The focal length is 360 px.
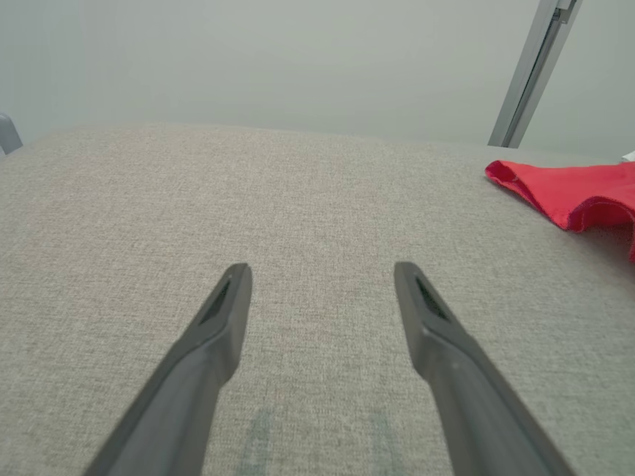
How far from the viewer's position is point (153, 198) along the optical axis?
26.4cm

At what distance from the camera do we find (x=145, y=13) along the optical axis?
0.575 m

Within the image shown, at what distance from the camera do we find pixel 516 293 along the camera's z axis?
0.200m

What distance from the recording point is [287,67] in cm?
61.5

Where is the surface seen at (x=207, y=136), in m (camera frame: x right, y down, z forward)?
(-0.112, -0.103, 0.369)

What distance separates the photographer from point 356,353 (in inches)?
6.69

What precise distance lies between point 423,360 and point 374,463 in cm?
8.2

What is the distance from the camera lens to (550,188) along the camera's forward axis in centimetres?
26.7

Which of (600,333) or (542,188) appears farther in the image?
(542,188)

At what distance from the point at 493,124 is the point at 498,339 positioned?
0.591 meters

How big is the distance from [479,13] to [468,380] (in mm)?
647

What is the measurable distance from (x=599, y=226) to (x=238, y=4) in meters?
0.577

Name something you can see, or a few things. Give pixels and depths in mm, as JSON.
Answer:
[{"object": "plain pale wall", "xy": [229, 40], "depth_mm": 594}]

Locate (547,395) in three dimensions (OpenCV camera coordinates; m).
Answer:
(0.101, 0.070, 0.157)

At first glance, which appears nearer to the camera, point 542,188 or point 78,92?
point 542,188

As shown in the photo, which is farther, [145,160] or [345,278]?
[145,160]

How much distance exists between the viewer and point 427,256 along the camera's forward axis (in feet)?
0.725

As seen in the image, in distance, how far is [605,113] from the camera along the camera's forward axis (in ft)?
2.049
